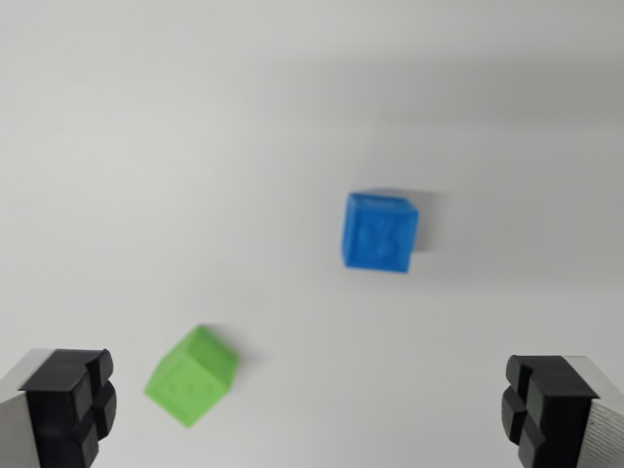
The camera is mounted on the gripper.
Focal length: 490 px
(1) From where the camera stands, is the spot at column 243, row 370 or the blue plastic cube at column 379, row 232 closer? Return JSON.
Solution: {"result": "blue plastic cube at column 379, row 232"}
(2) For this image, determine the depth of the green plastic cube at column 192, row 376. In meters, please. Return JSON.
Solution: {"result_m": 0.432}
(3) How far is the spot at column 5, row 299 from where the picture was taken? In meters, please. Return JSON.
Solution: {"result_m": 0.465}
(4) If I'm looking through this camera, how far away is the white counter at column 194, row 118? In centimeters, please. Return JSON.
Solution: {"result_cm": 42.6}
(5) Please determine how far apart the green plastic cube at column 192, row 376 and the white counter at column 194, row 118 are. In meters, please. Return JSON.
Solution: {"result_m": 0.224}
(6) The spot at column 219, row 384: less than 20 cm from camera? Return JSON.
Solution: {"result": false}
